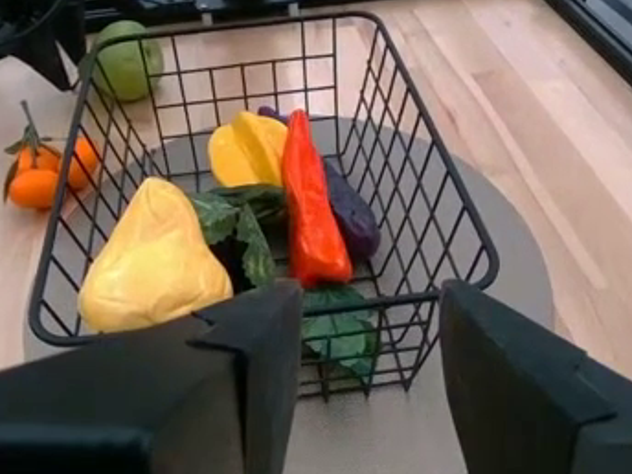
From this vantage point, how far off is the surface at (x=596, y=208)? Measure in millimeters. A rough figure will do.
479
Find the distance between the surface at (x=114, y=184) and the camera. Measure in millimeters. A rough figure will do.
451
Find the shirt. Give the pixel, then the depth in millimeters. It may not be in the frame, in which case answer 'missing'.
missing
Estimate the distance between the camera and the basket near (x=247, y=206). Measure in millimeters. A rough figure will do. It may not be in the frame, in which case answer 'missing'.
336
